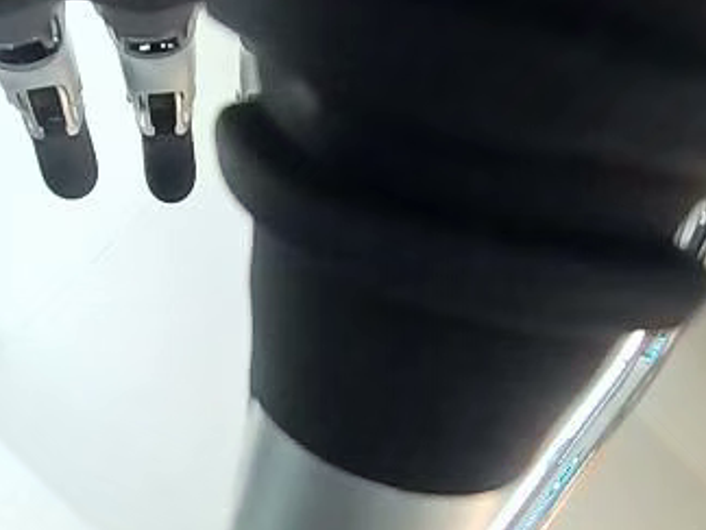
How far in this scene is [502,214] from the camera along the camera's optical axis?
0.055 meters

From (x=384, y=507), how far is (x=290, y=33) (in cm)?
4.2

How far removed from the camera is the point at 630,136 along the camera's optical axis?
50 mm

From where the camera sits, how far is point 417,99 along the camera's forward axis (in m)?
0.052

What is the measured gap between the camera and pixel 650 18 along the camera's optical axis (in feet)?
0.157

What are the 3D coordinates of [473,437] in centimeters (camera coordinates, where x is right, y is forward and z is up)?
(1.0, 5.9, -1.5)

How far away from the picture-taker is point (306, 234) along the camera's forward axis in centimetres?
5.7

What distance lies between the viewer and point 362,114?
5.3 centimetres

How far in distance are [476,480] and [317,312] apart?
0.77 inches

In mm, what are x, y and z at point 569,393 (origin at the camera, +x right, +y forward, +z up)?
(20, 66, -12)

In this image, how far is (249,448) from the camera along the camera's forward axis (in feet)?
0.240

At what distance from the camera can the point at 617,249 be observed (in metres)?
0.054

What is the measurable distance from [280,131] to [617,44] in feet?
0.085

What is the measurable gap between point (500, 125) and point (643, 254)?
15 millimetres

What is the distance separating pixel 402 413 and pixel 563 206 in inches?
0.87

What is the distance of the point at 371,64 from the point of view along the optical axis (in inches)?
1.99

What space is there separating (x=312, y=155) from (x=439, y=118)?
11mm

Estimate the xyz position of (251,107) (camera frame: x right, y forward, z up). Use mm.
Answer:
(-9, 61, 15)
